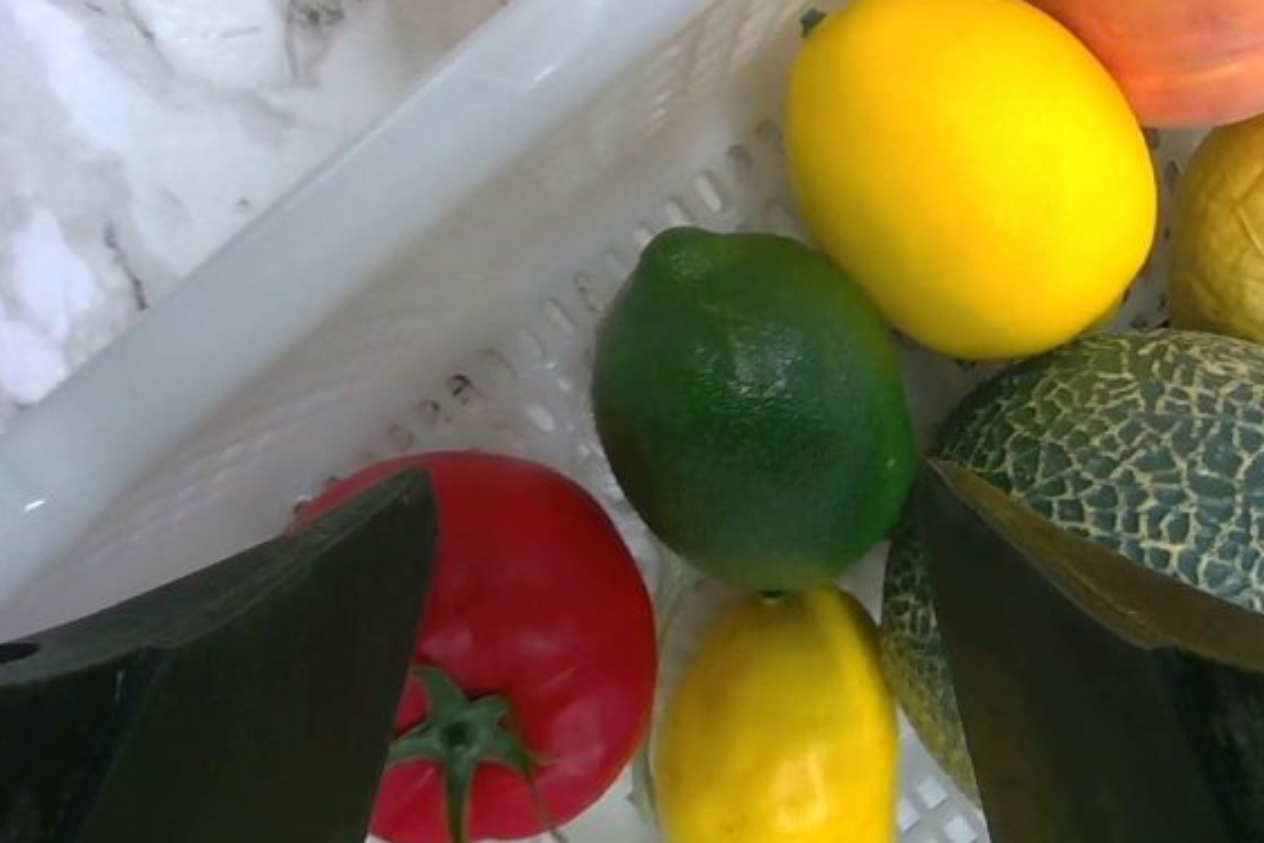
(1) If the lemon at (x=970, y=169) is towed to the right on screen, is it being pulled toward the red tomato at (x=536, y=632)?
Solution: no
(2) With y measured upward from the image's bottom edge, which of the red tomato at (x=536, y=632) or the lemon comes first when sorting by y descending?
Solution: the lemon
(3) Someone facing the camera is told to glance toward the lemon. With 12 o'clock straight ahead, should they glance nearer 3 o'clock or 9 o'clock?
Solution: 9 o'clock
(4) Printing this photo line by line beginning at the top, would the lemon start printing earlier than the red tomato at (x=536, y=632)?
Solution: yes
